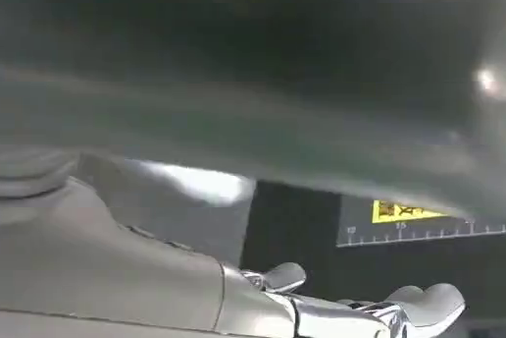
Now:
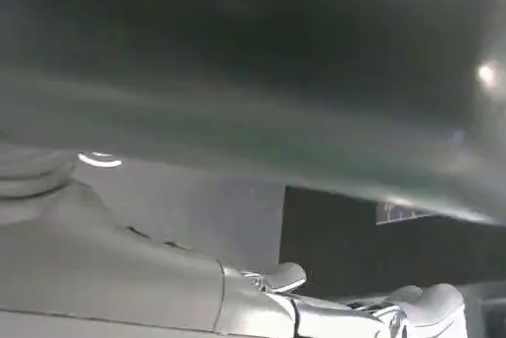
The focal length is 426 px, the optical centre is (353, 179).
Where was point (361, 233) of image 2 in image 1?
[324, 254]
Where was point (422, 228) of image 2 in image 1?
[384, 254]
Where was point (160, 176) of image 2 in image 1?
[114, 185]
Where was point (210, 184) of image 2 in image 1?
[170, 194]
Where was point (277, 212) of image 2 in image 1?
[243, 225]
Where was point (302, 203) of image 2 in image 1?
[269, 218]
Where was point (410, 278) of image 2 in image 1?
hidden
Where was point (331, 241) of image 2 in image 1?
[294, 260]
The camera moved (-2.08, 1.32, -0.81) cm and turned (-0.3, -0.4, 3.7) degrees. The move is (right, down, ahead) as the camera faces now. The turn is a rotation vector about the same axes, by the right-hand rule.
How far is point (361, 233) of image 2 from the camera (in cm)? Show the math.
Same point in image 1: (324, 254)
Lens distortion: small
Without the rotation = (324, 254) rotated by (0.3, 0.4, -3.7) degrees = (332, 253)
Parallax in x = 332 - 361 = -29 px
Pixels from centre = 332 - 353 = -21 px
Depth = (focal length * move right - pixels from centre * move ahead) / parallax = (426 * (-2.08) - (-21) * (-0.81)) / (-29) = (-886.08 - 17.01) / (-29) = -903.09 / (-29) = 31.1 cm
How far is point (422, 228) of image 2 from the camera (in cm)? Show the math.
Same point in image 1: (384, 254)
Lens distortion: small
Without the rotation = (384, 254) rotated by (0.3, 0.4, -3.7) degrees = (392, 249)
Parallax in x = 392 - 422 = -30 px
Pixels from centre = 392 - 353 = 39 px
Depth = (focal length * move right - pixels from centre * move ahead) / parallax = (426 * (-2.08) - 39 * (-0.81)) / (-30) = (-886.08 - (-31.59)) / (-30) = -854.49 / (-30) = 28.5 cm
